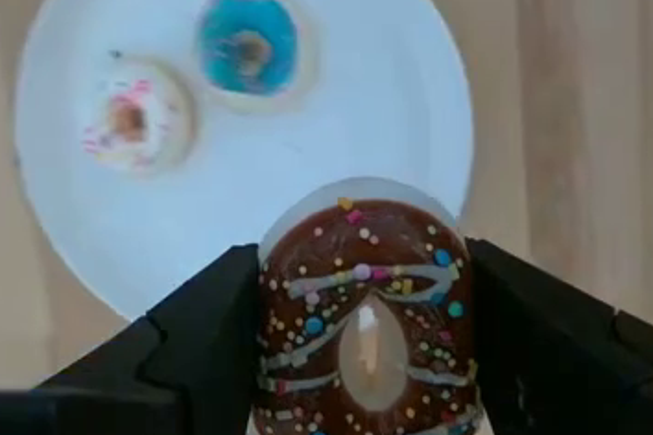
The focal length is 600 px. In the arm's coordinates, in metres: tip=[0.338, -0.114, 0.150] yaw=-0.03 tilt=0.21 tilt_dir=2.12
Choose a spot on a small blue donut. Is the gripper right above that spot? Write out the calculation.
Small blue donut: at (251, 43)
Where the gripper would land: (353, 256)
Error right in the picture ≈ -0.045 m
Error up in the picture ≈ 0.040 m
Picture right, in the arm's axes = (cos(yaw), sin(yaw)) = (cos(-0.03), sin(-0.03)) = (1.000, -0.030)
Picture up, in the arm's axes = (-sin(yaw), cos(yaw)) = (0.030, 1.000)
Move = error right × picture right + error up × picture up = -0.045 × (1.000, -0.030) + 0.040 × (0.030, 1.000) = (-0.044, 0.041) m
Target = tip + move = (0.338, -0.114) + (-0.044, 0.041) = (0.294, -0.073) m
Distance to move = √((-0.044)² + 0.041²) = 0.060 m
Lined up (within 0.02 m)? 0.060 ≥ 0.02, so no
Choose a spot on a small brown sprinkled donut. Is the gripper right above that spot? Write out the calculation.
Small brown sprinkled donut: at (366, 336)
Where the gripper would land: (353, 256)
Error right in the picture ≈ 0.003 m
Error up in the picture ≈ -0.004 m
Picture right, in the arm's axes = (cos(yaw), sin(yaw)) = (cos(-0.03), sin(-0.03)) = (1.000, -0.030)
Picture up, in the arm's axes = (-sin(yaw), cos(yaw)) = (0.030, 1.000)
Move = error right × picture right + error up × picture up = 0.003 × (1.000, -0.030) + (-0.004) × (0.030, 1.000) = (0.003, -0.004) m
Target = tip + move = (0.338, -0.114) + (0.003, -0.004) = (0.341, -0.118) m
Distance to move = √(0.003² + (-0.004)²) = 0.005 m
Lined up (within 0.02 m)? 0.005 < 0.02, so yes
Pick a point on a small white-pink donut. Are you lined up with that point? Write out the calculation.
Small white-pink donut: at (137, 120)
Where the gripper would land: (353, 256)
Error right in the picture ≈ -0.097 m
Error up in the picture ≈ 0.007 m
Picture right, in the arm's axes = (cos(yaw), sin(yaw)) = (cos(-0.03), sin(-0.03)) = (1.000, -0.030)
Picture up, in the arm's axes = (-sin(yaw), cos(yaw)) = (0.030, 1.000)
Move = error right × picture right + error up × picture up = -0.097 × (1.000, -0.030) + 0.007 × (0.030, 1.000) = (-0.097, 0.010) m
Target = tip + move = (0.338, -0.114) + (-0.097, 0.010) = (0.241, -0.104) m
Distance to move = √((-0.097)² + 0.010²) = 0.098 m
Lined up (within 0.02 m)? 0.098 ≥ 0.02, so no
